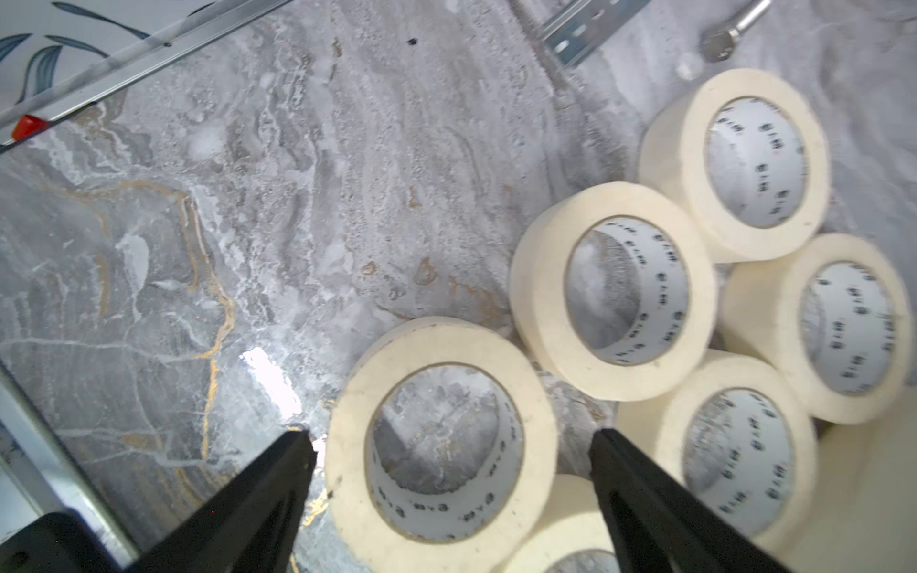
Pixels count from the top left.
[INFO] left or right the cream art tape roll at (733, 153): right
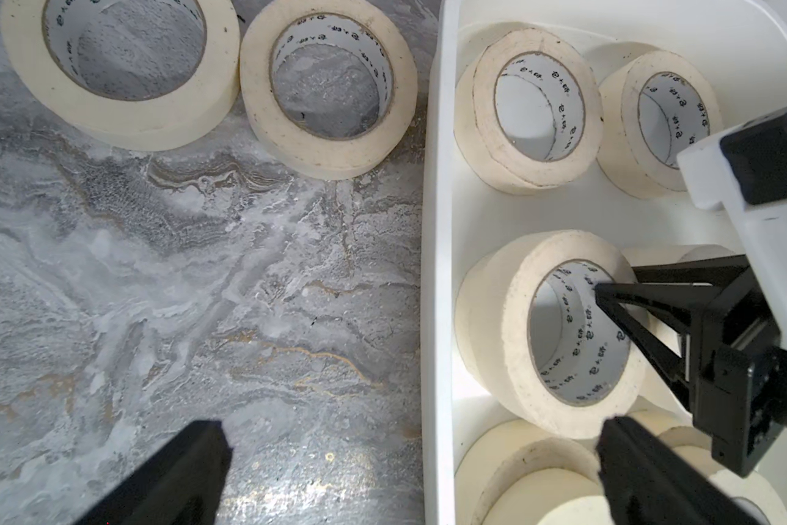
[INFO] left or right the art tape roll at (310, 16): left
